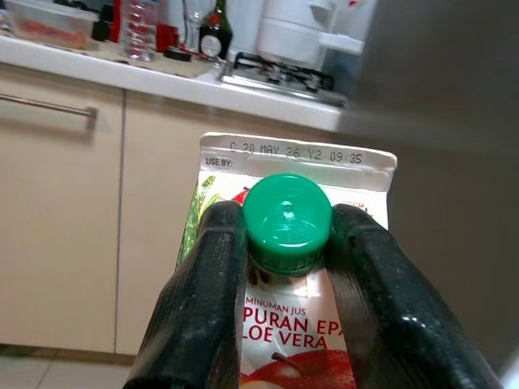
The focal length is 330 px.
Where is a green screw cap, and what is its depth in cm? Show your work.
Location: (287, 212)
Edge pixels: (287, 173), (287, 275)
Apparent size = 275 - 173 = 102 px
True size ~ 3.1 cm
Distance = focal length * true size / apparent size = 330 * 3.1 / 102 = 10.0 cm
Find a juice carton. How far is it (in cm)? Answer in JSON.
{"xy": [295, 339], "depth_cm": 10.0}
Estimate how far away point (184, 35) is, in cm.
92.9
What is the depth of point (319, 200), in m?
0.10
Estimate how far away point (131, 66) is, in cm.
53.4
